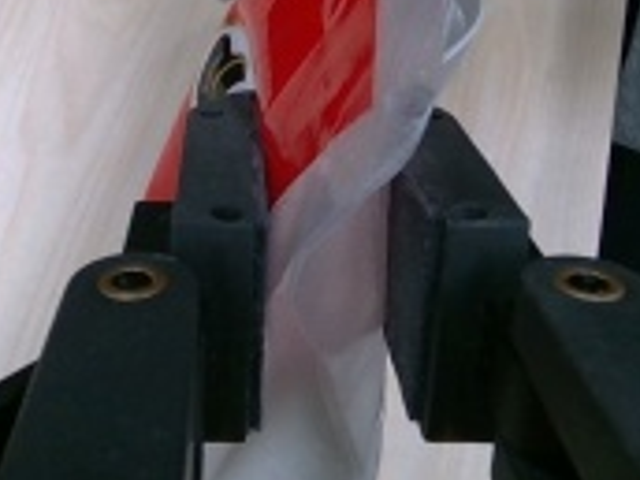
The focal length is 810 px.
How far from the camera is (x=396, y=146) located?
0.316 feet

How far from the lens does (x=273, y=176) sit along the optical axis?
10.6 centimetres

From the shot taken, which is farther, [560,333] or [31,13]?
[31,13]

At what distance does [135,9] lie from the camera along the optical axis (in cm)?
38.3

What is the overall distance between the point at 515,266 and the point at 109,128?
0.997 feet

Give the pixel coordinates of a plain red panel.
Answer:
(329, 35)

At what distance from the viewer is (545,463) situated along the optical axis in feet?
0.266

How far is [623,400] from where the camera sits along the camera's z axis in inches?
2.56

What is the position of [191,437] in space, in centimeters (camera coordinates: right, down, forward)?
(-1.0, 1.5, 6.2)

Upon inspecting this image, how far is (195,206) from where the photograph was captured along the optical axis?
0.287 feet

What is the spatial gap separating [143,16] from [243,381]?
32.8 cm

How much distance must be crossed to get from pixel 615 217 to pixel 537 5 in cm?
13.4

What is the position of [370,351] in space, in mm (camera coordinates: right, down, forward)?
(6, 14, 107)

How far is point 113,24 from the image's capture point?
0.379 meters

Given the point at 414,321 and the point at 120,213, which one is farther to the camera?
the point at 120,213

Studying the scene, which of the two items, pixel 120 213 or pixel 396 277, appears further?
pixel 120 213

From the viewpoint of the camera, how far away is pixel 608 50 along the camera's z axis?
16.15 inches

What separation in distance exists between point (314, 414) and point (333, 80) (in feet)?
0.141
